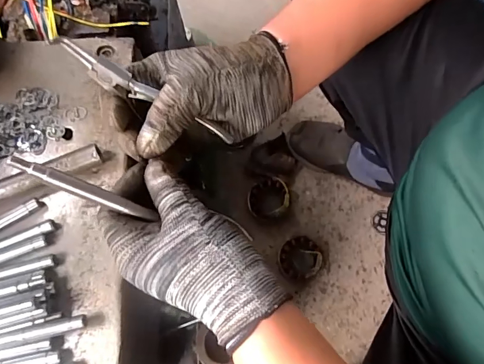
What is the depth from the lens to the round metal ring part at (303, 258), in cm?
79.0
